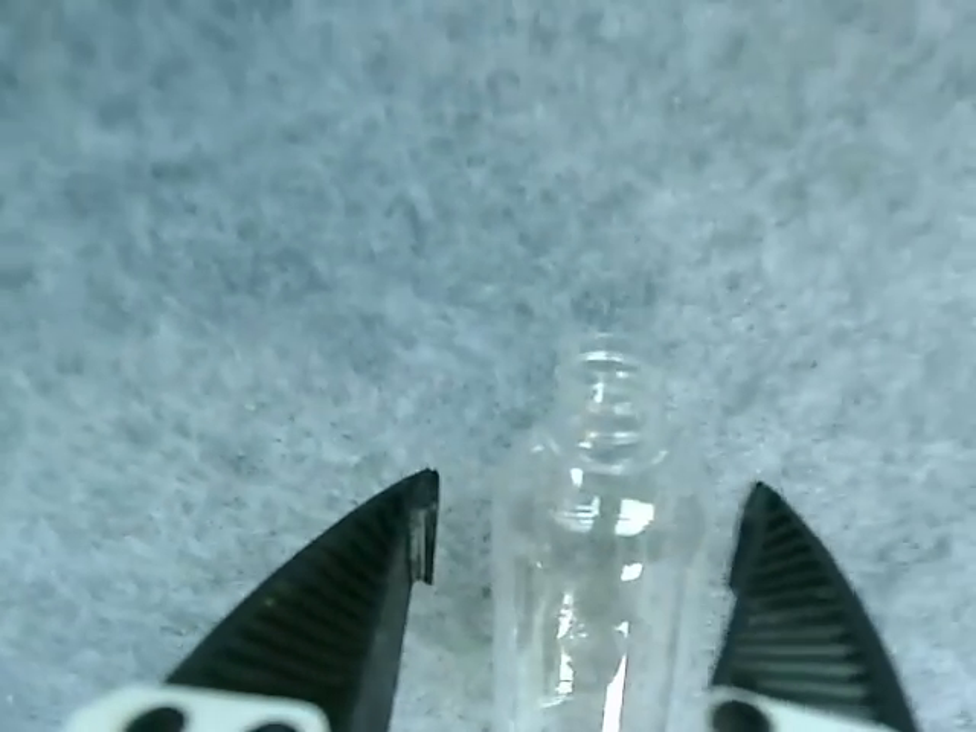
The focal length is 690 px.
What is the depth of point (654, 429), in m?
0.14
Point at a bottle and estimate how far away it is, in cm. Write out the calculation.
Pixel: (598, 525)
Opposite edges: (493, 532), (700, 532)
Size in the image = 700 - 493 = 207 px
True size ~ 4.5 cm
Depth = focal length * true size / size in the image = 690 * 4.5 / 207 = 15.0 cm
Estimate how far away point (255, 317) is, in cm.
13.6
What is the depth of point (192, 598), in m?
0.17
